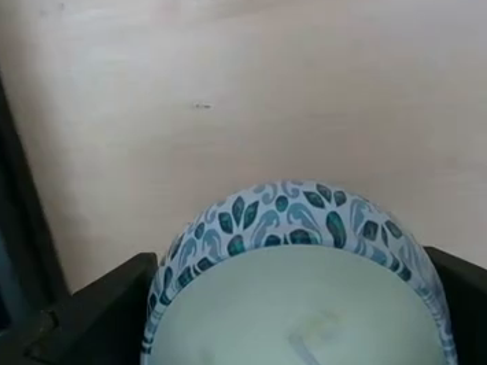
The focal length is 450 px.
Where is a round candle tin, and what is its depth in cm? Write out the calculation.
Location: (295, 314)
Edge pixels: (147, 305), (446, 305)
Apparent size = 446 − 147 = 299 px
Actual size ≈ 5.4 cm
Distance from the camera = focal length × actual size / apparent size = 450 × 5.4 / 299 = 8.1 cm
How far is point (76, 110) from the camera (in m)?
0.130
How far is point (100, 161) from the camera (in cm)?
13.4
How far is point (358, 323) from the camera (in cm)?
7.9
